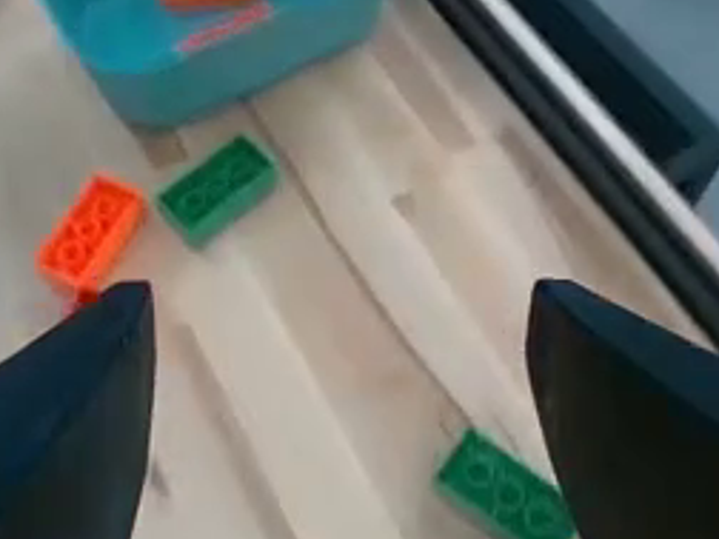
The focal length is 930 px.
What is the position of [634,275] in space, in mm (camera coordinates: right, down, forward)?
(144, 2, 509)

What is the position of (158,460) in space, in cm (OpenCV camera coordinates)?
(-10.1, 9.4, 46.6)

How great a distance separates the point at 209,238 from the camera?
1.693 feet

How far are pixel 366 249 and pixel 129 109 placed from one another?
15.8cm

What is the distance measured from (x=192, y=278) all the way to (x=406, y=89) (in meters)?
0.175

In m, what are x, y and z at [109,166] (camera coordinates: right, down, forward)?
(-0.149, -0.061, 0.543)

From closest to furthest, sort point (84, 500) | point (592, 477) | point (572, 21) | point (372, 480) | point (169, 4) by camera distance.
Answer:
point (84, 500)
point (592, 477)
point (372, 480)
point (169, 4)
point (572, 21)

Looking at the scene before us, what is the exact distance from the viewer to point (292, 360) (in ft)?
1.607

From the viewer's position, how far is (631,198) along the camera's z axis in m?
0.521

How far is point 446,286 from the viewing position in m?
0.508

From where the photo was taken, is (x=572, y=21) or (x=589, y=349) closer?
(x=589, y=349)

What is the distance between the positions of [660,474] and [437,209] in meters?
0.447

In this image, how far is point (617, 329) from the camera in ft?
0.311

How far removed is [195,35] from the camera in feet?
1.904

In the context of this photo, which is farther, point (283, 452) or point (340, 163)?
point (340, 163)

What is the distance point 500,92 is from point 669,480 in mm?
501

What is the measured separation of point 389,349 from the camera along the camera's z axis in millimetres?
492

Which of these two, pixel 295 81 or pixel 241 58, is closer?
pixel 241 58

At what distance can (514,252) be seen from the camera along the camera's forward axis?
0.516 metres

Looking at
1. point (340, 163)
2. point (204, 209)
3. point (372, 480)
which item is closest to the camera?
point (372, 480)

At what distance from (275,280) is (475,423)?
128mm

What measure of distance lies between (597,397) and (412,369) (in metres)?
0.395

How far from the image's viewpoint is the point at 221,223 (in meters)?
0.514
